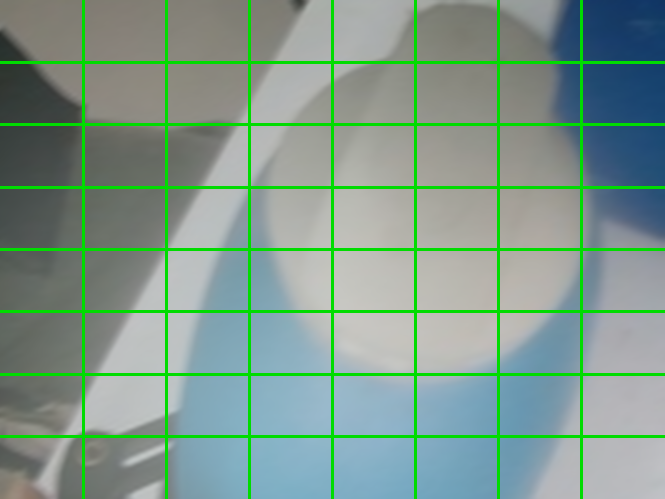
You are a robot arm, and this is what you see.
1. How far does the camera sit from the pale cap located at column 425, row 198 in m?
0.070
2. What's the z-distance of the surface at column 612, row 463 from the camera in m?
0.325
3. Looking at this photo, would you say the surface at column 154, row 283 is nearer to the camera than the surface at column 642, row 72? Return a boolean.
False
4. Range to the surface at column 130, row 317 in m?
0.368
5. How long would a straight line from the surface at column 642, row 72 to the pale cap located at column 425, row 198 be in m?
0.220
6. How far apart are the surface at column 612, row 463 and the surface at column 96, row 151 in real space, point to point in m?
0.344
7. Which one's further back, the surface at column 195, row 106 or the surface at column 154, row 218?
surface at column 195, row 106
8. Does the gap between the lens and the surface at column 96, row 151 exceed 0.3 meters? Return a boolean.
True
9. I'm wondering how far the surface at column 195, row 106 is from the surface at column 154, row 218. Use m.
0.748
